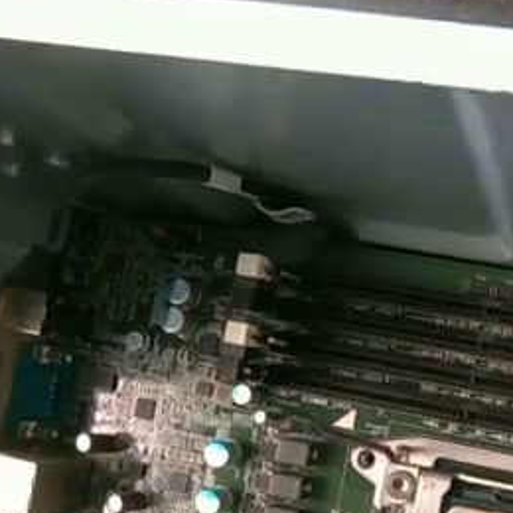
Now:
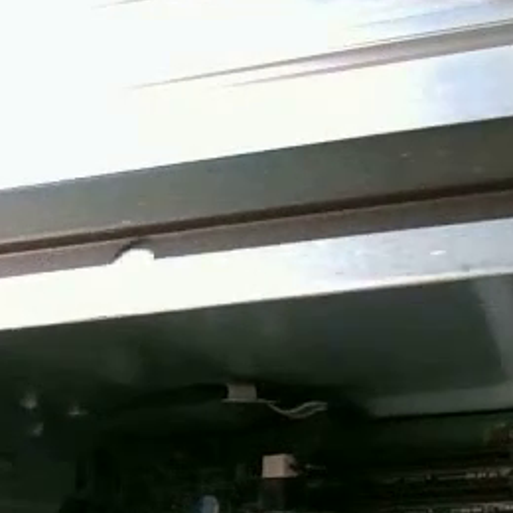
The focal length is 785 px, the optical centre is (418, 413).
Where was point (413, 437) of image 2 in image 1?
[394, 269]
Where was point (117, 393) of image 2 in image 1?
[98, 150]
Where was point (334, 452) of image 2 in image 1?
[313, 266]
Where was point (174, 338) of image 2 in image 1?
[152, 100]
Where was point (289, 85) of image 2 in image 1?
out of view
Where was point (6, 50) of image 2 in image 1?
out of view
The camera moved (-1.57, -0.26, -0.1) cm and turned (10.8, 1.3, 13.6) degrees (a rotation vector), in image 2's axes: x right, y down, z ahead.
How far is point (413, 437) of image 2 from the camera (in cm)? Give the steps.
Match in image 1: (394, 269)
Lens distortion: small
With the camera's turn undone = (394, 269) rotated by (-10.8, -1.3, -13.6) degrees = (361, 429)
Disparity in x = 361 - 413 = -52 px
Pixels from centre = 361 - 418 = -57 px
Depth = (focal length * move right - pixels from centre * move ahead) / disparity = (785 * (-1.57) - (-57) * (-0.1)) / (-52) = (-1232.45 - 5.7) / (-52) = -1238.15 / (-52) = 23.8 cm
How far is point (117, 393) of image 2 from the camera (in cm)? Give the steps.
Match in image 1: (98, 150)
Lens distortion: small
With the camera's turn undone = (98, 150) rotated by (-10.8, -1.3, -13.6) degrees = (54, 385)
Disparity in x = 54 - 117 = -63 px
Pixels from centre = 54 - 418 = -364 px
Depth = (focal length * move right - pixels from centre * move ahead) / disparity = (785 * (-1.57) - (-364) * (-0.1)) / (-63) = (-1232.45 - 36.4) / (-63) = -1268.85 / (-63) = 20.1 cm
